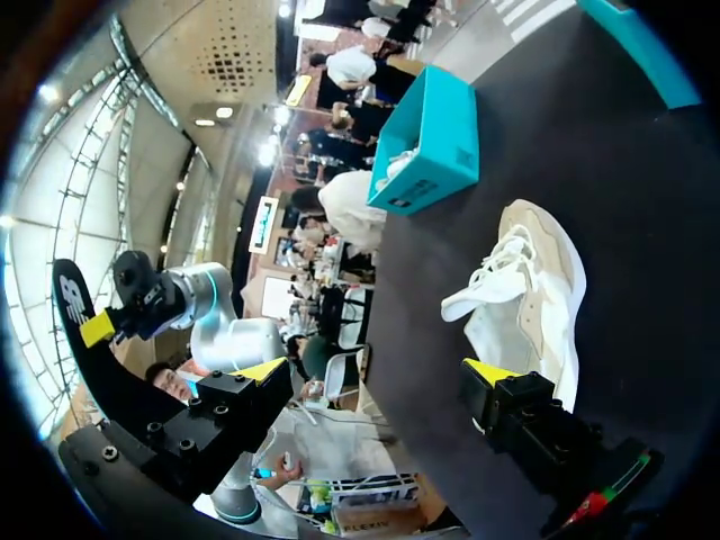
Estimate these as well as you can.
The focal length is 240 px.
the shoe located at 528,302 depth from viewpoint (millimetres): 180
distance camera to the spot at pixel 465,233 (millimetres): 450
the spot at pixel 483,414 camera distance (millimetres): 79
